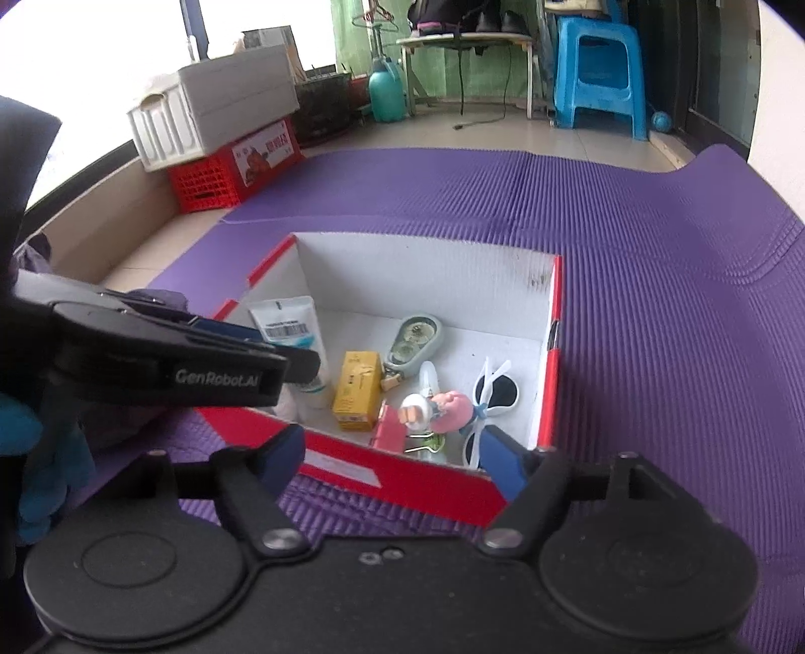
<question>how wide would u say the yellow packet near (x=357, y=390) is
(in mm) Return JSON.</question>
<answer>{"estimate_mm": 41}</answer>
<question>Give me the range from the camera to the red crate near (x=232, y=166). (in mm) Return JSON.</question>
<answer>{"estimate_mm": 771}</answer>
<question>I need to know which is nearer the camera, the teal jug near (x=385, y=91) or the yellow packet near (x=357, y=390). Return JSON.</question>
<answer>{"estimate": "yellow packet"}</answer>
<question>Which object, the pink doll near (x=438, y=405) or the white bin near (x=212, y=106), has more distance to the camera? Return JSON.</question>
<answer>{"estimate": "white bin"}</answer>
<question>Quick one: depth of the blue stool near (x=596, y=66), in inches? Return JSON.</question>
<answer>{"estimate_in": 35.8}</answer>
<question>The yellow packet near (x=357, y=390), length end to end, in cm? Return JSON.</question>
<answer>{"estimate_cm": 7.5}</answer>
